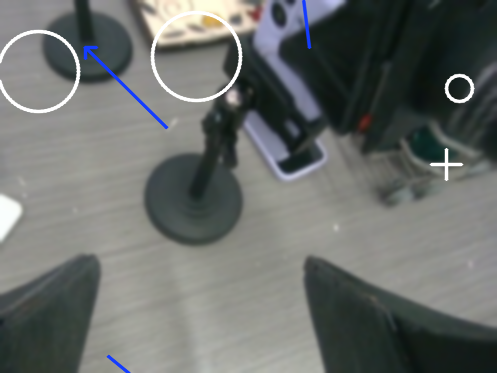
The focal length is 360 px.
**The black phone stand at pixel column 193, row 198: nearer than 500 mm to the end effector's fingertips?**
yes

